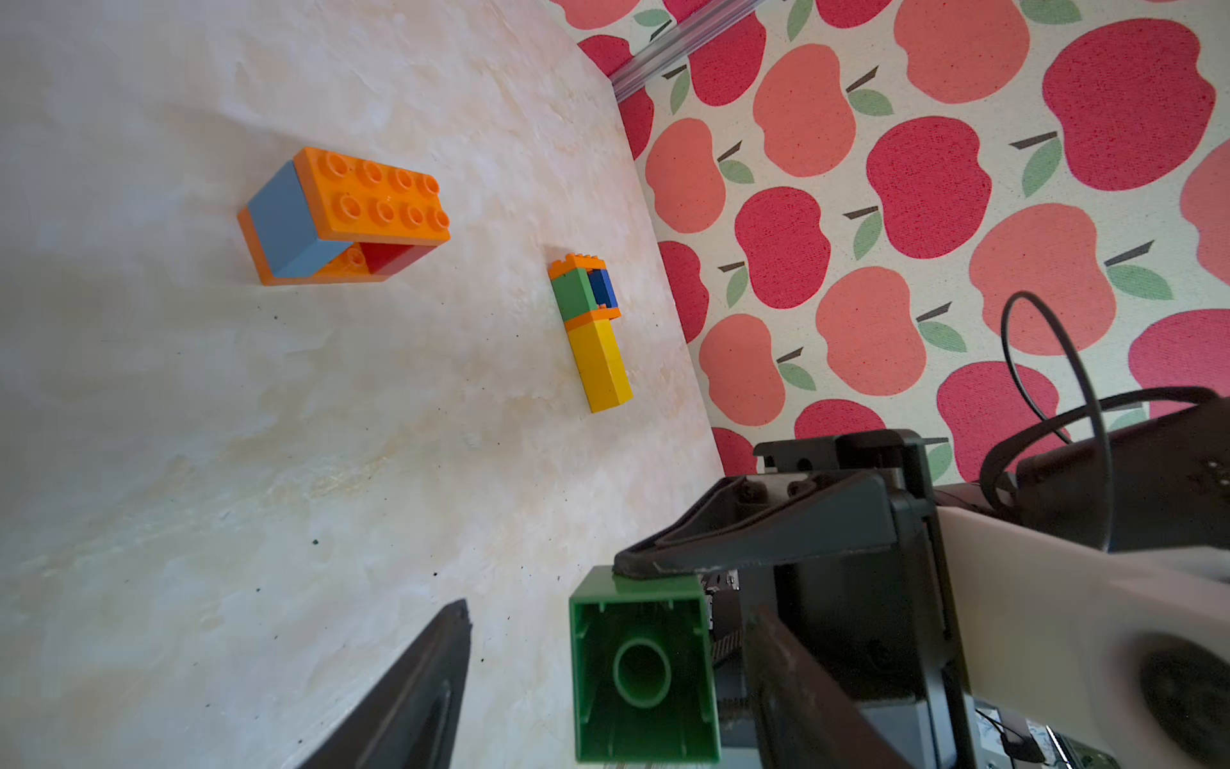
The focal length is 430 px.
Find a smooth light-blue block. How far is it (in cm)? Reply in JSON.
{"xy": [296, 252], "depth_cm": 18.1}
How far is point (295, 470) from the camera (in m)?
0.187
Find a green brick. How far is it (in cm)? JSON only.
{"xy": [642, 663], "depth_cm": 9.9}
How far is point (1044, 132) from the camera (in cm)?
55.6
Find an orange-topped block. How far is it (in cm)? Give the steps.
Pixel: (369, 201)
Endpoints: (304, 193), (439, 201)
Size in the image = √((439 − 304)² + (201 − 193)²) = 135 px
Physical size ≈ 6.1 cm
Depth = focal length × physical size ÷ size in the image = 430 × 6.1 ÷ 135 = 19.4 cm
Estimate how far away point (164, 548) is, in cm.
14.7
